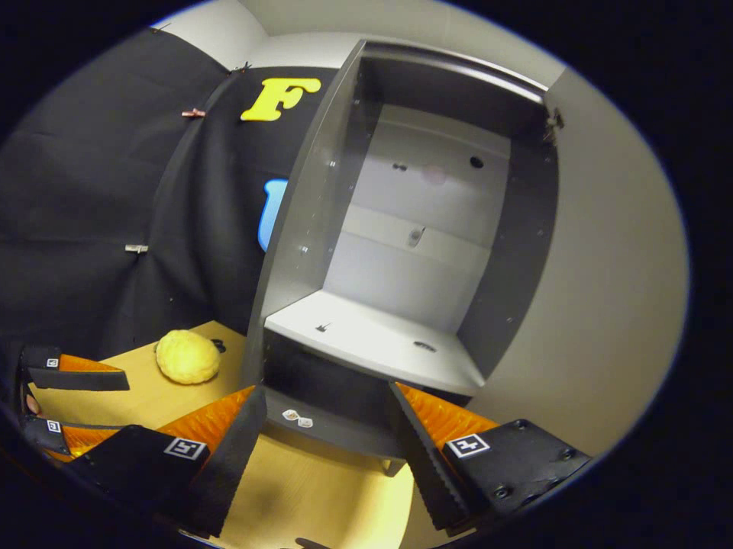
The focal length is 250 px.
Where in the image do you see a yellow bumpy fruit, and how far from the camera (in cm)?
(186,357), 42.9 cm

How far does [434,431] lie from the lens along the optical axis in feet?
0.284

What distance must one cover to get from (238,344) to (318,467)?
0.518 metres

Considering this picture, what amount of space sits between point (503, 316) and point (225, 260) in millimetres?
817

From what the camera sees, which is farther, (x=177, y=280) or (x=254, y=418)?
(x=177, y=280)

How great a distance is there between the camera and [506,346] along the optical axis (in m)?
0.295

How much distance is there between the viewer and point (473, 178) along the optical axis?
543 mm

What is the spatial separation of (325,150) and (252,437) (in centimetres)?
40.8

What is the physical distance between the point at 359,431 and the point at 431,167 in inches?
27.15

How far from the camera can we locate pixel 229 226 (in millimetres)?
738

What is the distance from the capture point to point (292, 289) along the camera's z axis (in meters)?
0.416

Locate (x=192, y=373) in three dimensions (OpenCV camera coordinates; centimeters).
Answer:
(-39.8, 26.8, 42.7)

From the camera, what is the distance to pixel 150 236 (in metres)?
0.714

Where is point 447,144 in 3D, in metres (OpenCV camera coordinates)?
(0.231, -0.390, 0.550)

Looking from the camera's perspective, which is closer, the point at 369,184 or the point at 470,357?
the point at 470,357

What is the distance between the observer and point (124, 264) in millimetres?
603

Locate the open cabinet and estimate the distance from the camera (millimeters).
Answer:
[323,221], 448 millimeters

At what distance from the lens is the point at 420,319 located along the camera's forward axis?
22.47 inches

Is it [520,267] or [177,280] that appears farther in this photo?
[177,280]
